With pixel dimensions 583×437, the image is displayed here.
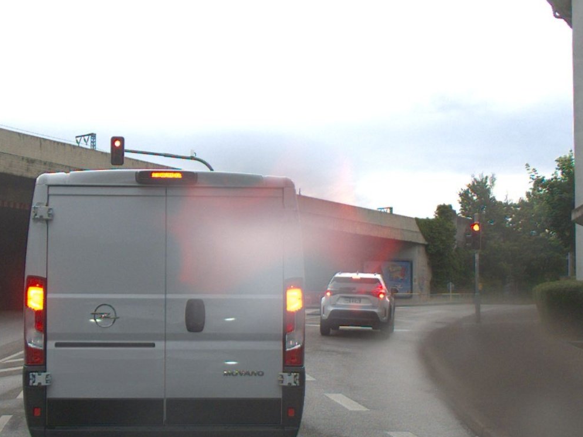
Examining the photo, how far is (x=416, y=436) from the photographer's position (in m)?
9.28

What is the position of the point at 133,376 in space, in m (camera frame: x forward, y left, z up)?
(6.51, 1.10, -1.06)

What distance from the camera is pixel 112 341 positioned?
651 centimetres

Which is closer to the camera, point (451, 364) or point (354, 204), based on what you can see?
point (451, 364)

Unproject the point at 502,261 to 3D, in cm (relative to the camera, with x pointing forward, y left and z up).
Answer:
(7872, -1695, -336)

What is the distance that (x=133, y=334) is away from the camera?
6558mm

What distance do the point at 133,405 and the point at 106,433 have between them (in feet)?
0.88

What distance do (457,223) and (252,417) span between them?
73461 millimetres

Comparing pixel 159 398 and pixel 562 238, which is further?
pixel 562 238

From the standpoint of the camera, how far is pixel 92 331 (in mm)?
6501

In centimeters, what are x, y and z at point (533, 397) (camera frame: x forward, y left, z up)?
(1129, -280, -200)

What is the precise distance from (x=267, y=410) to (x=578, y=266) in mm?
22271

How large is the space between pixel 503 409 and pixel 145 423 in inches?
203

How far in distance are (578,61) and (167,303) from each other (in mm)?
23679

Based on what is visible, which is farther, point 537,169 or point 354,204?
point 354,204

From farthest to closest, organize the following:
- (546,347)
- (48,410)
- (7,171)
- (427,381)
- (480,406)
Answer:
(7,171), (546,347), (427,381), (480,406), (48,410)

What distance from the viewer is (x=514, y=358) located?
1613 centimetres

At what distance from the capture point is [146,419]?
649 cm

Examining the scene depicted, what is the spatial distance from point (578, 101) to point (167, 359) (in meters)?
23.4

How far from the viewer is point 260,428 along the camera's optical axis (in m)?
6.57

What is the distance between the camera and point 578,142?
27781 millimetres

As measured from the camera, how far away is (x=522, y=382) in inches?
502

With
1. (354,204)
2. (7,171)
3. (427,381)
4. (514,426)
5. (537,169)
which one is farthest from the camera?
(354,204)
